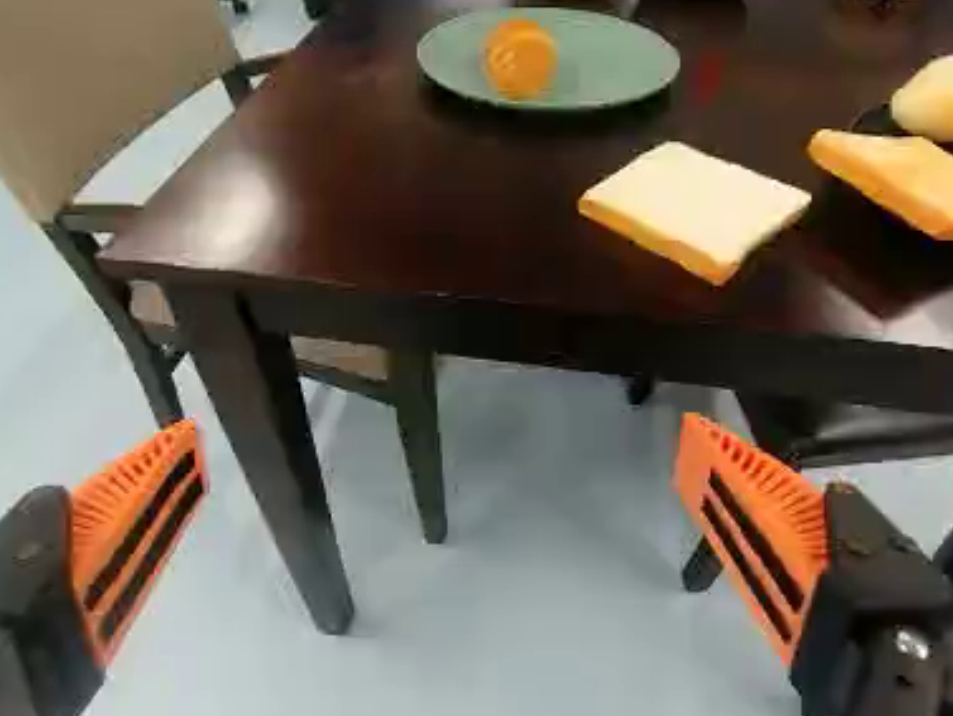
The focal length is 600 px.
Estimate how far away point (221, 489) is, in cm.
108.1
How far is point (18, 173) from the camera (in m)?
0.65
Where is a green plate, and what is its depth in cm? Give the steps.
Location: (615, 61)
Edges: (418, 59), (678, 59)
Size in the image = 678 - 418 = 260 px
True size ≈ 25.1 cm
Depth = focal length · true size / size in the image = 600 · 25.1 / 260 = 57.9 cm
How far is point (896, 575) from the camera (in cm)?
10.9
